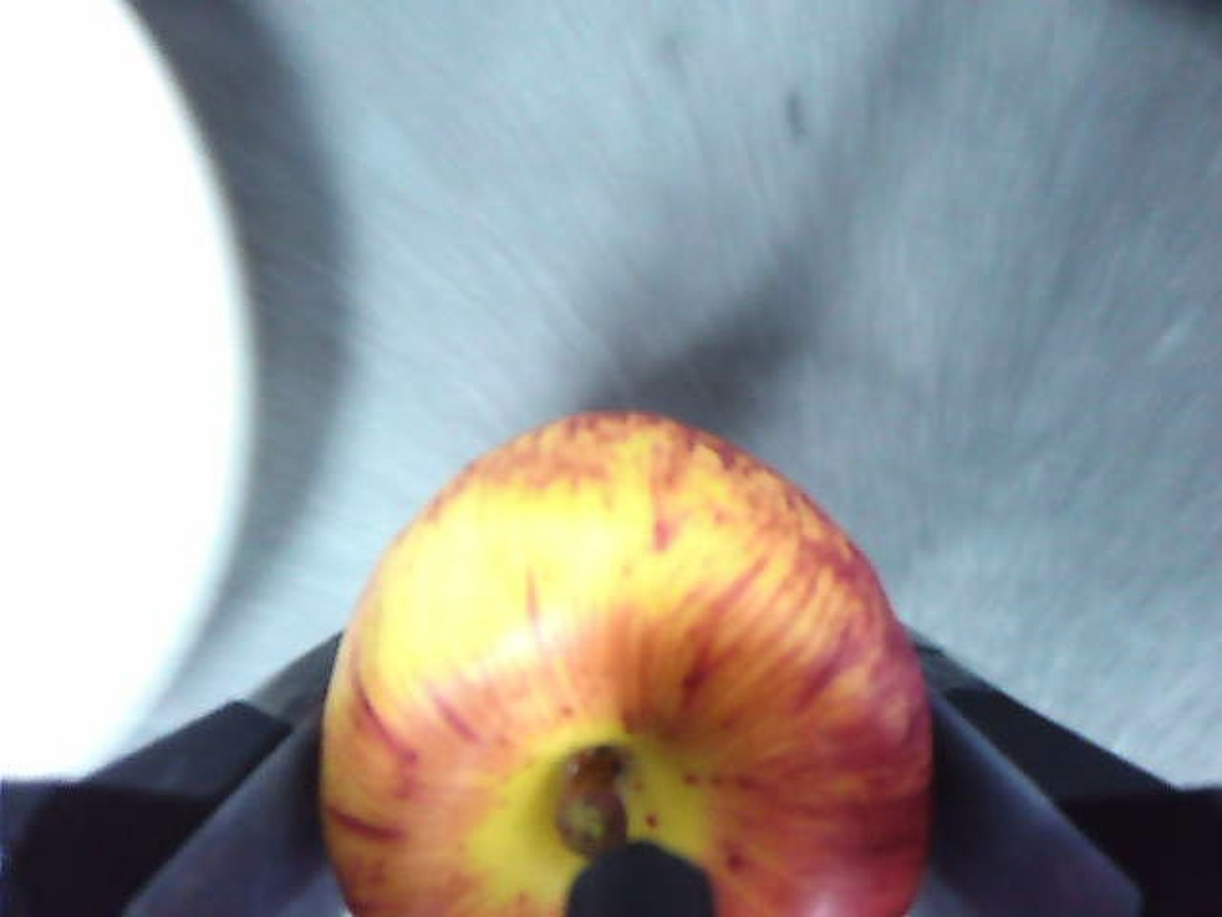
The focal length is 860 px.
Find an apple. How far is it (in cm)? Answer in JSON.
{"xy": [631, 690], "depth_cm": 7.8}
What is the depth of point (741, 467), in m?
0.089
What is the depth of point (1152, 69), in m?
0.157
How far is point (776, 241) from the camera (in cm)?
16.4
